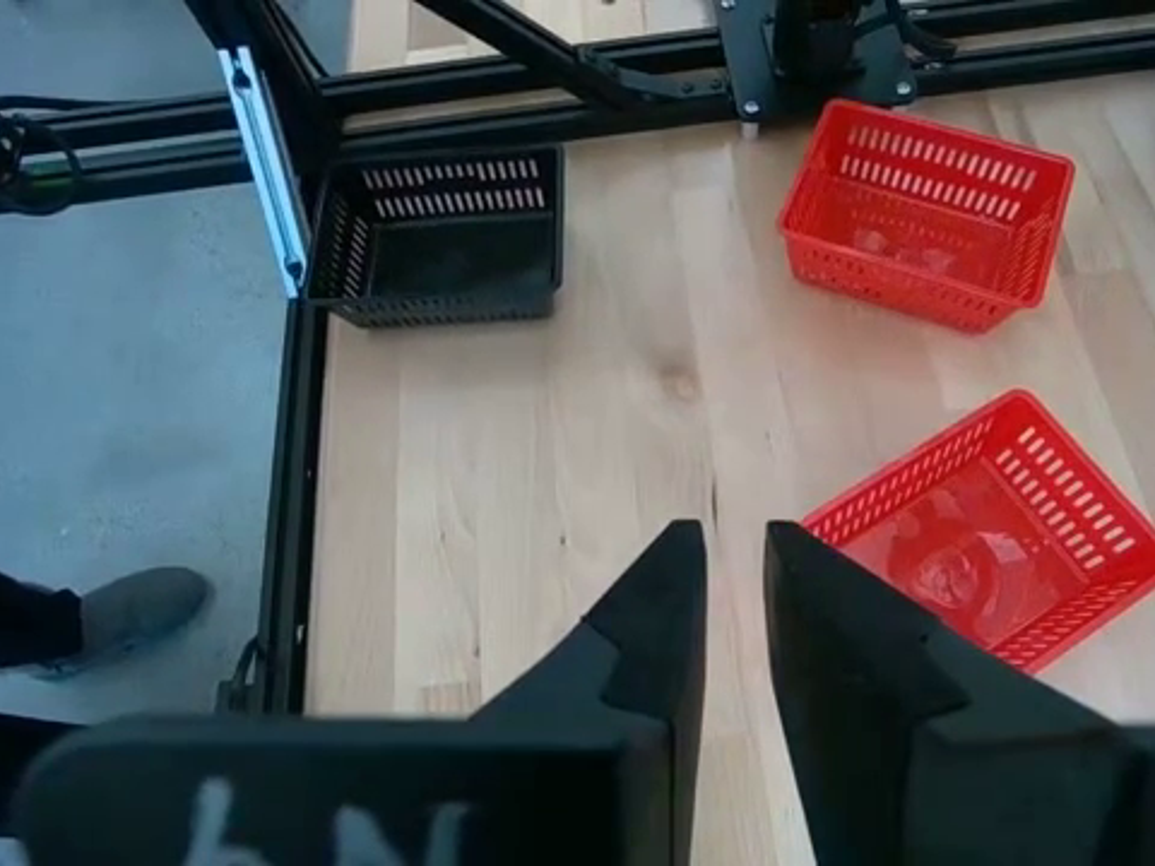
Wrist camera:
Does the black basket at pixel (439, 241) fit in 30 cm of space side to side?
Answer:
Yes
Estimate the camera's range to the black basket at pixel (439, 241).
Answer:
Close to 536 mm.
